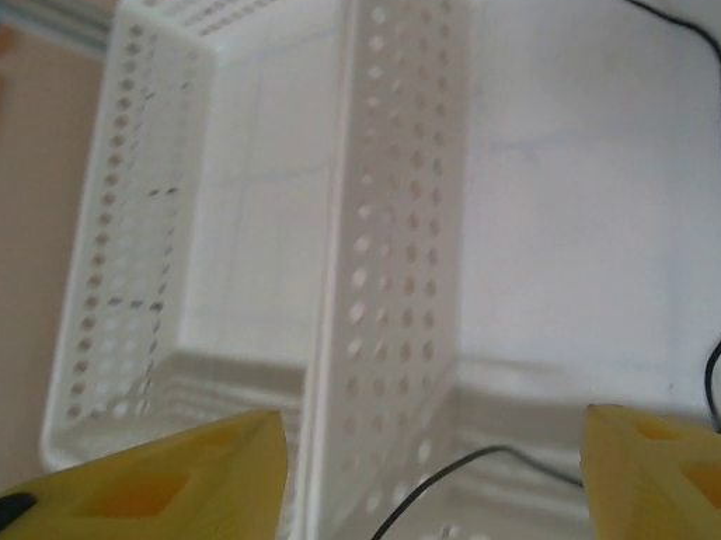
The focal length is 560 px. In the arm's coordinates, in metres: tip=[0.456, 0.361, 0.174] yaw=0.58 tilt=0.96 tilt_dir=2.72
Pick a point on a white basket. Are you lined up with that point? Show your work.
White basket: at (540, 246)
Going straight down, the gripper lands at: (677, 412)
Offset right in the picture ≈ -0.049 m
Offset up in the picture ≈ 0.073 m
Picture right, in the arm's axes = (cos(yaw), sin(yaw)) = (cos(0.58), sin(0.58)) = (0.836, 0.548)
Picture up, in the arm's axes = (-sin(yaw), cos(yaw)) = (-0.548, 0.836)
Move = offset right · picture right + offset up · picture up = -0.049 · (0.836, 0.548) + 0.073 · (-0.548, 0.836) = (-0.081, 0.034) m
Target = tip + move = (0.456, 0.361) + (-0.081, 0.034) = (0.375, 0.395) m
Distance to move = √((-0.081)² + 0.034²) = 0.088 m
Lined up (within 0.02 m)? 0.088 ≥ 0.02, so no
